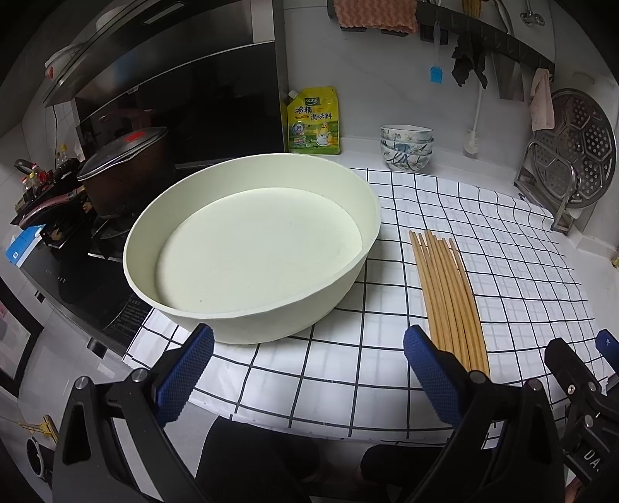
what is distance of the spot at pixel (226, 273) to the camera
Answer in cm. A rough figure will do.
25 cm, roughly.
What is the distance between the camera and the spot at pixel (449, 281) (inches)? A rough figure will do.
Depth: 10 in.
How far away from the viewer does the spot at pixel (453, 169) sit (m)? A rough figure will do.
The spot at pixel (453, 169) sits about 0.51 m away.
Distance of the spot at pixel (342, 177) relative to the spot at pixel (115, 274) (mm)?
My estimate is 384 mm.
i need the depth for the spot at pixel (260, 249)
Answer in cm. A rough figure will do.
I'd estimate 27 cm.
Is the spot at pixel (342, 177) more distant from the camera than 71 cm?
no
